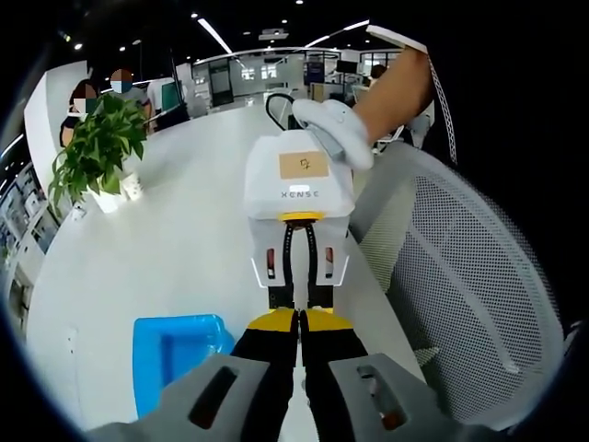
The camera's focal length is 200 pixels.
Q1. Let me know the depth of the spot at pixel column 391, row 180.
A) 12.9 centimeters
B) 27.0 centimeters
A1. B)

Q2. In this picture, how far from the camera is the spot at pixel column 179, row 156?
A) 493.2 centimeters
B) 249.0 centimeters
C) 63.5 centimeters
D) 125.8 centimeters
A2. C)

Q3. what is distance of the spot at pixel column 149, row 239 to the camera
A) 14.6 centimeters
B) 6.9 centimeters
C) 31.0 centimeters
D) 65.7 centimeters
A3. C)

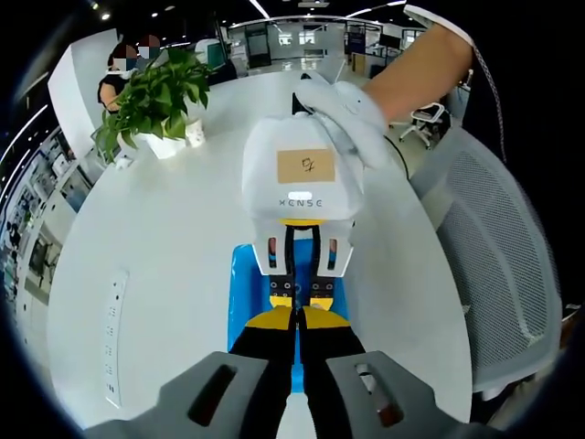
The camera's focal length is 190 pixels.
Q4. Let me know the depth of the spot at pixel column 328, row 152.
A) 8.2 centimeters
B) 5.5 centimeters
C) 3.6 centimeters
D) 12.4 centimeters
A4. A)

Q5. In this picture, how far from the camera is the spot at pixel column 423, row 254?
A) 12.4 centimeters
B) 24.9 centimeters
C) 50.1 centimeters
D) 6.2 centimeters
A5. B)

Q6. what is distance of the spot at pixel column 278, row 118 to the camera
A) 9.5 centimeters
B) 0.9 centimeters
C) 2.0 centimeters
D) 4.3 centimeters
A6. A)

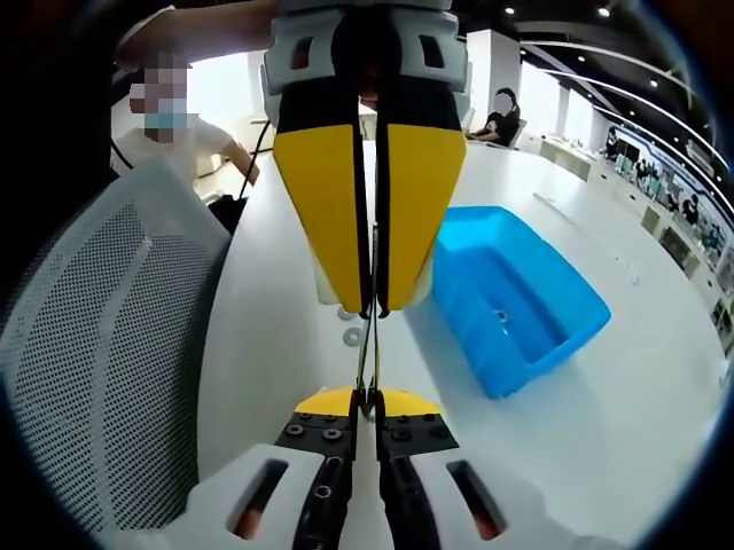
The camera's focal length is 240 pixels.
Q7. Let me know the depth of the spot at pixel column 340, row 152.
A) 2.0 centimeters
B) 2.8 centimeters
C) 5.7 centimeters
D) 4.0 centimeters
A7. C)

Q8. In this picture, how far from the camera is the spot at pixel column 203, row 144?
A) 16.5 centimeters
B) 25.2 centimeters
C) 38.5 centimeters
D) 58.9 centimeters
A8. D)

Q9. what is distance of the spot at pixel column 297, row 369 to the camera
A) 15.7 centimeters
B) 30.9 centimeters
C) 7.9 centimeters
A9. A)

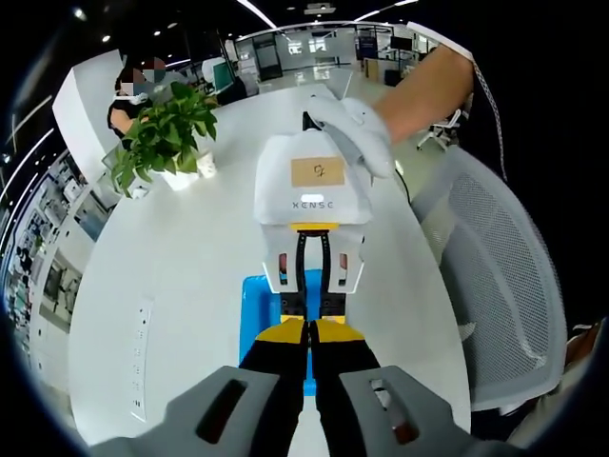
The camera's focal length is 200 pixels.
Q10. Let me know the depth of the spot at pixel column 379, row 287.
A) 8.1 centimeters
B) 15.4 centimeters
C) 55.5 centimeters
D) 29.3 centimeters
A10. D)

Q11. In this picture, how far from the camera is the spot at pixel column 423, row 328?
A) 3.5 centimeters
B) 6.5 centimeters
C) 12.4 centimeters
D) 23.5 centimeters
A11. D)

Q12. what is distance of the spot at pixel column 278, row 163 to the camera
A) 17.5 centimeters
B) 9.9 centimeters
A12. B)

